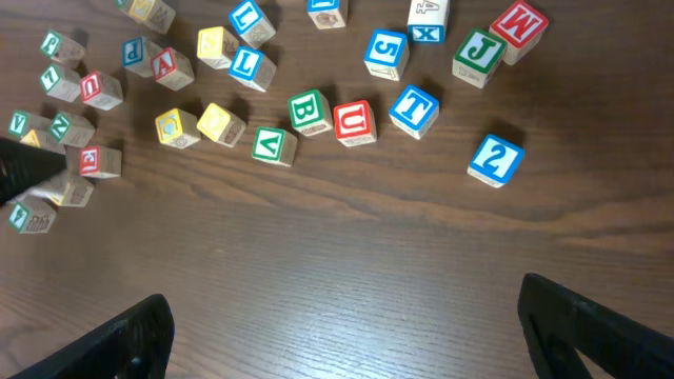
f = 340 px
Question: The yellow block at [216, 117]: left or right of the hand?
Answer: left

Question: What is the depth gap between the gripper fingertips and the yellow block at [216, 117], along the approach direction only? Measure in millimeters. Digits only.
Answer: 258

